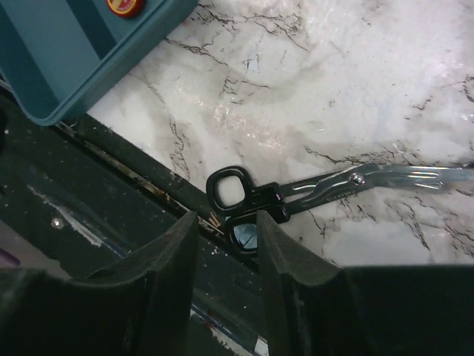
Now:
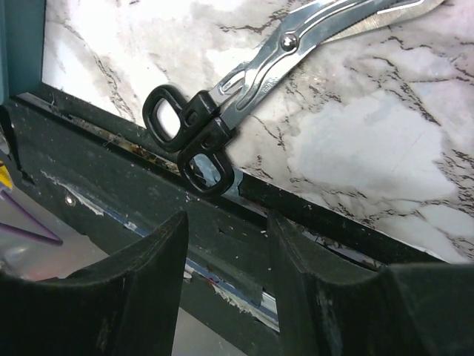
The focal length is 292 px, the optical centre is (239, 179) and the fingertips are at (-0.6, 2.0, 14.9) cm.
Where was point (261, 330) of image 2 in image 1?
out of view
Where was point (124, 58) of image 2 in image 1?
[203, 132]
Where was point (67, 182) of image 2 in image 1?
[60, 204]
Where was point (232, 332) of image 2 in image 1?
out of view
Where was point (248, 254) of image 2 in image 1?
[257, 306]
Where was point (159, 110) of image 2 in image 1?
[224, 182]
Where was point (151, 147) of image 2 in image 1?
[180, 198]
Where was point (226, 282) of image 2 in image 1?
[223, 327]
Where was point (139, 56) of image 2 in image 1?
[221, 137]
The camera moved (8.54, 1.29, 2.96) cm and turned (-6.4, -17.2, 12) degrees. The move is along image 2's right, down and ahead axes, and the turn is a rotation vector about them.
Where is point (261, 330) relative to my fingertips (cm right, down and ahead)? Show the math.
Same point in image 1: out of view, so can't triangulate
Depth by eye ≈ 19.2 cm
Right of the camera = (x - centre x) * depth / focal length = (261 - 239) * 19.2 / 292 = 1.4 cm
Down from the camera = (y - centre y) * depth / focal length = (330 - 179) * 19.2 / 292 = 9.9 cm
Offset = (right, down, depth) - fingertips = (1.4, 9.9, 19.2) - (-0.6, 2.0, 14.9) = (2.0, 7.9, 4.3) cm
Would the fingertips close on that exact spot? no
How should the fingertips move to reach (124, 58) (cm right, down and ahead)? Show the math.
Same point in image 1: (203, 132)
Lens distortion: small
Corrected for the turn = (203, 132) rotated by (6.4, 17.2, -12) degrees = (278, 97)
Disparity in x = 278 - 124 = 154 px
Pixels from centre = 278 - 239 = 39 px
Depth = (focal length * move right - pixels from centre * move ahead) / disparity = (292 * 8.54 - 39 * 2.96) / 154 = (2493.68 - 115.44) / 154 = 2378.24 / 154 = 15.4 cm
Right of the camera = (x - centre x) * depth / focal length = (124 - 239) * 15.4 / 292 = -6.1 cm
Down from the camera = (y - centre y) * depth / focal length = (58 - 179) * 15.4 / 292 = -6.4 cm
Offset = (right, down, depth) - fingertips = (-6.1, -6.4, 15.4) - (-0.6, 2.0, 14.9) = (-5.5, -8.4, 0.5) cm
Would the fingertips close on that exact spot? no
